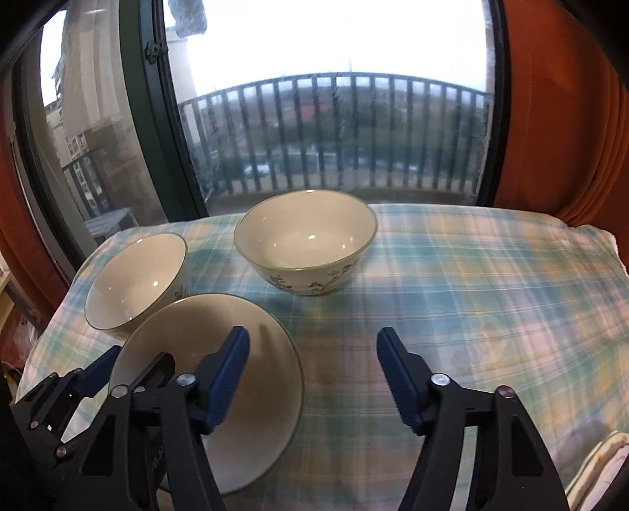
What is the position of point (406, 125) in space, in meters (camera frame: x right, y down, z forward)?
(0.185, -0.285, 0.393)

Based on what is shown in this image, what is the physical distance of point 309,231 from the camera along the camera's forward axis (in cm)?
25.1

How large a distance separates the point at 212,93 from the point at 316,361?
521 millimetres

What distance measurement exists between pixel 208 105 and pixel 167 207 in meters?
0.259

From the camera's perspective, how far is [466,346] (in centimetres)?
17.4

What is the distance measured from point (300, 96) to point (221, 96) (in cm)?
16.5

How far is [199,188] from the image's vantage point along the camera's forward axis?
0.539m

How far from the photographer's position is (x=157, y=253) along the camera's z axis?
0.719ft

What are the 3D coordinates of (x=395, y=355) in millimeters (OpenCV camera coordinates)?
(33, 35, 90)

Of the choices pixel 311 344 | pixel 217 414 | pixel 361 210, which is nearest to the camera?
pixel 217 414

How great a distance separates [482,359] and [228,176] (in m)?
0.575

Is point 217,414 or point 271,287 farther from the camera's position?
point 271,287

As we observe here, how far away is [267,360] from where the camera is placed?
128mm

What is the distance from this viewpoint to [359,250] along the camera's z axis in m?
0.173

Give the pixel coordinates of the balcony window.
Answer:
[334, 118]

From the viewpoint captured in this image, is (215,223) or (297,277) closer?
(297,277)

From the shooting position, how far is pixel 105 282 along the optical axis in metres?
0.186

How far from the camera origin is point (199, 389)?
0.070m
